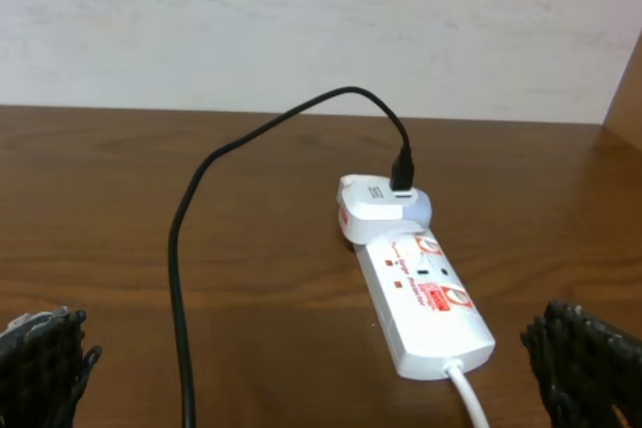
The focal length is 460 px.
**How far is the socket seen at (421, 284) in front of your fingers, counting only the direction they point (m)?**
0.182

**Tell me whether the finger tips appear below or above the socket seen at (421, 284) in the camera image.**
below

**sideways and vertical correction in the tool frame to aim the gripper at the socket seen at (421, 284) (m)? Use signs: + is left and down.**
-0.083, 0.120

